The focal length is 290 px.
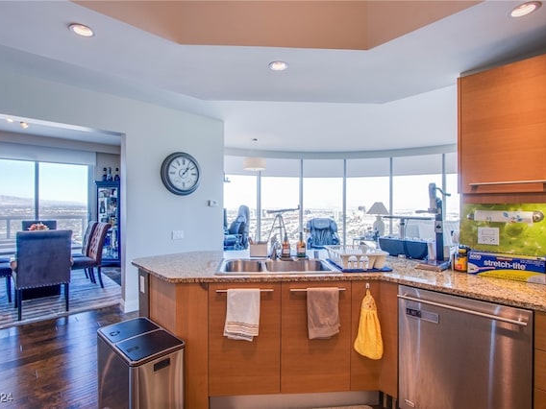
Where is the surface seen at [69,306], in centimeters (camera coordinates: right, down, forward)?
(-263, 132, 366)

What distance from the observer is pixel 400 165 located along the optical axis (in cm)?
710

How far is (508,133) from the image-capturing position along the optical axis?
180cm

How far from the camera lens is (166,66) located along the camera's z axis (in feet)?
6.70

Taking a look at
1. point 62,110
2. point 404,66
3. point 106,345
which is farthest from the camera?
point 62,110

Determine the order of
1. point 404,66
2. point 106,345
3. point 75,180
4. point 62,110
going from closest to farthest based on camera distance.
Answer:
point 106,345, point 404,66, point 62,110, point 75,180

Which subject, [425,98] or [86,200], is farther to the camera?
[86,200]

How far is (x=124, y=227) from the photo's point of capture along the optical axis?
353 centimetres

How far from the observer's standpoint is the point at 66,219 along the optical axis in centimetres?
614

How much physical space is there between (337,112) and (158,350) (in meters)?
3.68

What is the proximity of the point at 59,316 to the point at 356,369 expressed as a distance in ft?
11.2

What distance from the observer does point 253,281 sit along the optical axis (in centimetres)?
183

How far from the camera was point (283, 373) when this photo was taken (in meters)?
1.87

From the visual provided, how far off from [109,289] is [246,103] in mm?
3514

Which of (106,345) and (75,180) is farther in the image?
(75,180)

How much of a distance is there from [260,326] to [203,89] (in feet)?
6.41

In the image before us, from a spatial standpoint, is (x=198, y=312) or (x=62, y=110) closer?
(x=198, y=312)

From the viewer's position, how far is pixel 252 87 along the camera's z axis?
2.42 meters

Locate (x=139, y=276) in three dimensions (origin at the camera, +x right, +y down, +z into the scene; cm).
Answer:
(-102, 55, 217)

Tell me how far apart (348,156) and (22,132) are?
691cm

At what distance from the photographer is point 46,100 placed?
3.00 meters

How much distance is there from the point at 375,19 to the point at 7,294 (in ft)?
17.9

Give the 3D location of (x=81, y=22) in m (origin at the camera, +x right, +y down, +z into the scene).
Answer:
(-1.05, -0.99, 1.54)
